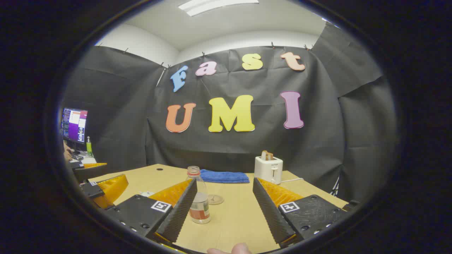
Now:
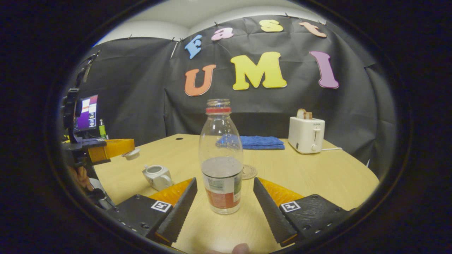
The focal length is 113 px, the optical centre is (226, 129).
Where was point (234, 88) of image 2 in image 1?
[209, 130]
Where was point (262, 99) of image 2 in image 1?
[232, 141]
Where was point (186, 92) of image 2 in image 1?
[167, 127]
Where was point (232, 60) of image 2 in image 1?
[210, 101]
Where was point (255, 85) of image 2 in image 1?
[228, 128]
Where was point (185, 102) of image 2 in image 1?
[165, 136]
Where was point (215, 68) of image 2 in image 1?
[194, 107]
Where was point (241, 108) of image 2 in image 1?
[214, 148]
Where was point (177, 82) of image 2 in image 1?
[159, 114]
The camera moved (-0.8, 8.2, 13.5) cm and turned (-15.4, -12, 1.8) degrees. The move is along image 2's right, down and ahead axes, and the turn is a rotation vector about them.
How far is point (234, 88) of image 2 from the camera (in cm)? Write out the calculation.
Same point in image 1: (209, 130)
Lens distortion: too large to triangulate
Depth by eye ≈ 70.6 cm
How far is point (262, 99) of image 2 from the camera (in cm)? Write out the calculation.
Same point in image 1: (232, 141)
Lens distortion: too large to triangulate
Depth by eye ≈ 63.2 cm
